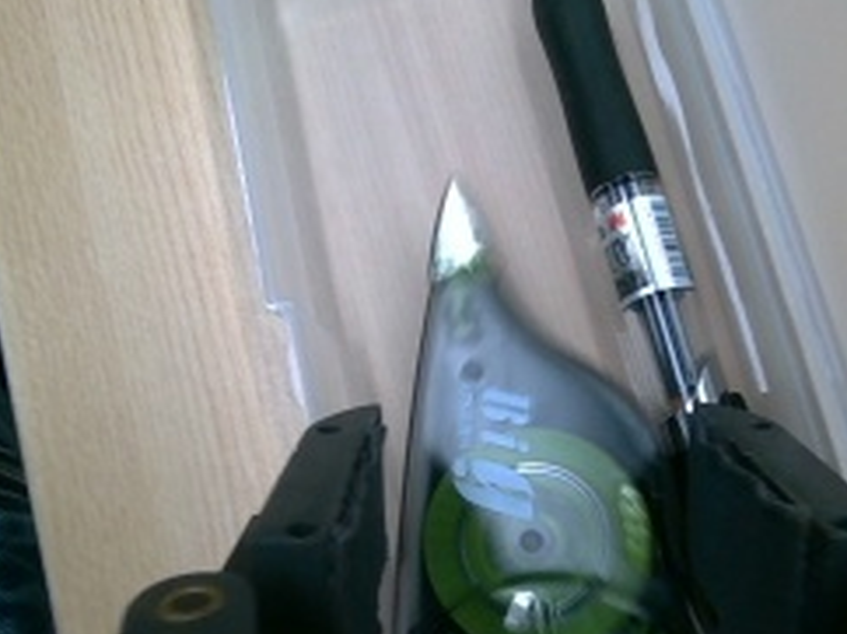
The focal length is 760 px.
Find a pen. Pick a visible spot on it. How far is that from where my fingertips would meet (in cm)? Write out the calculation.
Where the fingertips would meet: pixel (531, 467), depth ≈ 11.2 cm
Pen: pixel (614, 155), depth ≈ 12.1 cm
Forward = object depth - fingertip depth = 12.1 - 11.2 = 0.9 cm
Right of the fingertips ≈ 1.4 cm
Down from the fingertips ≈ -4.9 cm
Distance = √(forward² + right² + down²) = √(0.9² + 1.4² + (-4.9)²) = 5.2 cm
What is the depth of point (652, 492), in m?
0.094
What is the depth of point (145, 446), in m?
0.129
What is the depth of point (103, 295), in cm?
13.5
